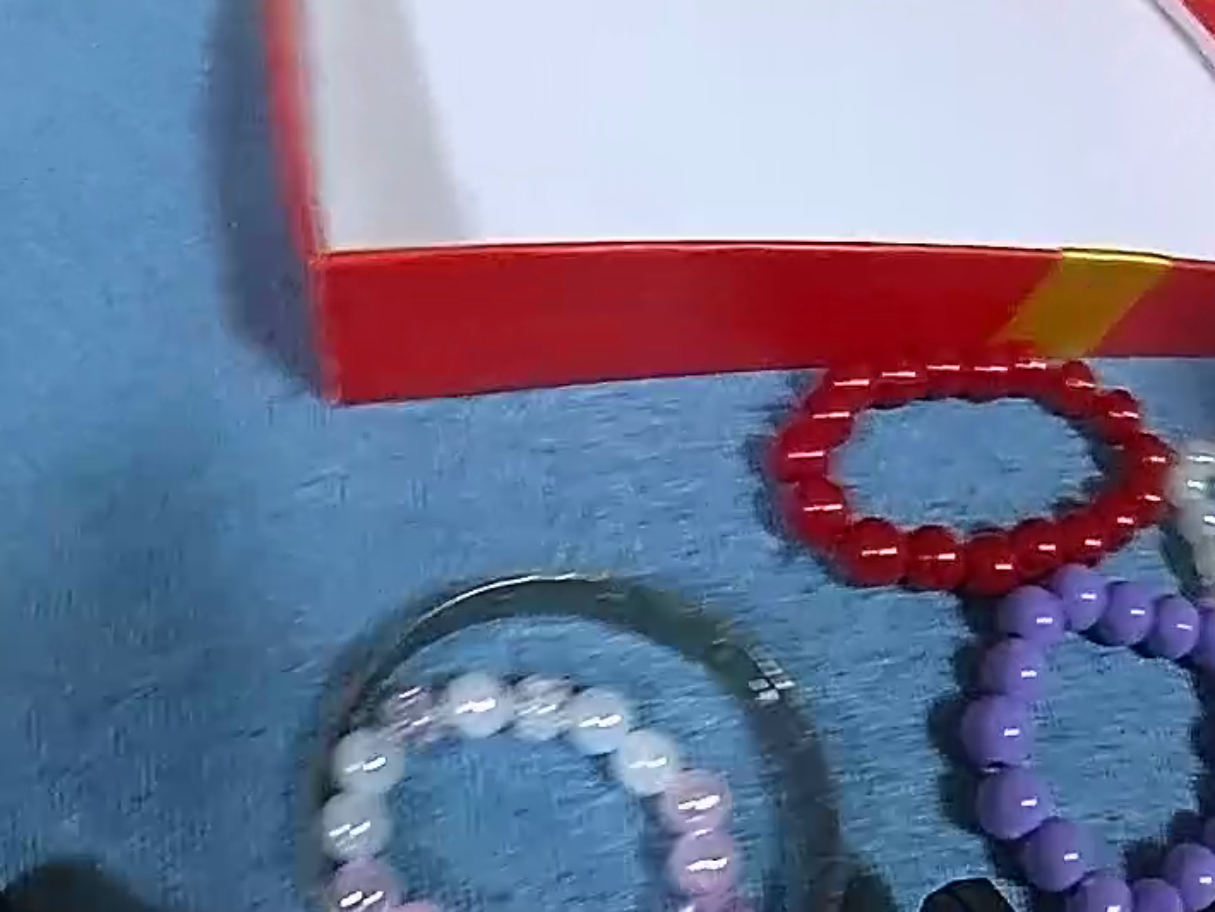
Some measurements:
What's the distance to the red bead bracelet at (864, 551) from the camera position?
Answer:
5.3 inches or so.
